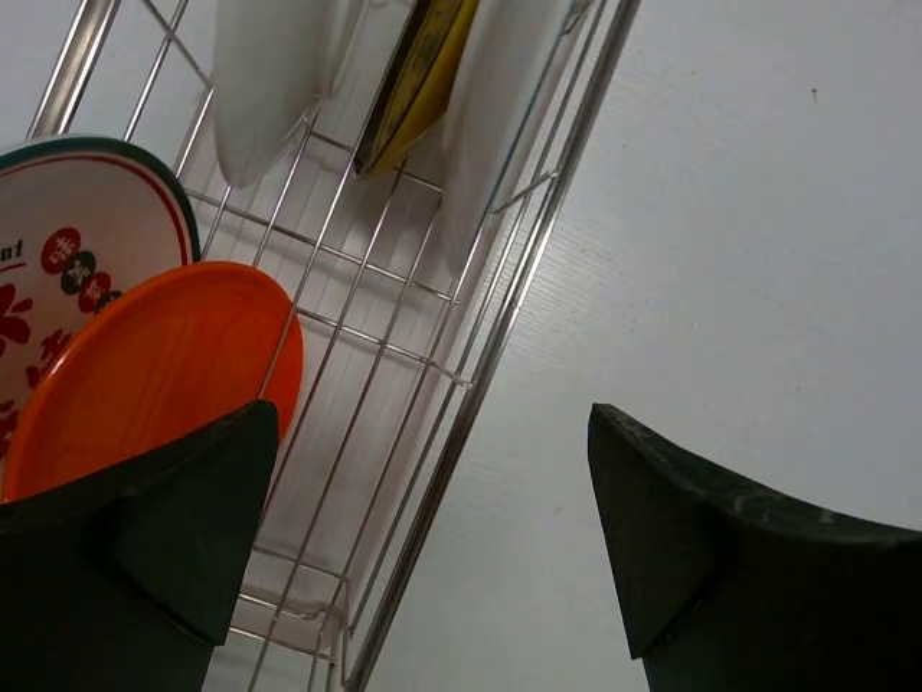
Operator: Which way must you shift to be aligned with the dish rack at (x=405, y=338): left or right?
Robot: Left
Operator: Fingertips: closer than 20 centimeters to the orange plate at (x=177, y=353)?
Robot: Yes
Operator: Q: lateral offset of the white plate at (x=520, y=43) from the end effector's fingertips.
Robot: Right by 2.2 centimeters
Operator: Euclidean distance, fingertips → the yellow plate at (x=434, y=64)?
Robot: 11.8 centimeters
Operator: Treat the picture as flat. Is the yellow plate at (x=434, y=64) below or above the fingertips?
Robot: Above
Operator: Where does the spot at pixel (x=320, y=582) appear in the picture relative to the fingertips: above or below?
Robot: Below
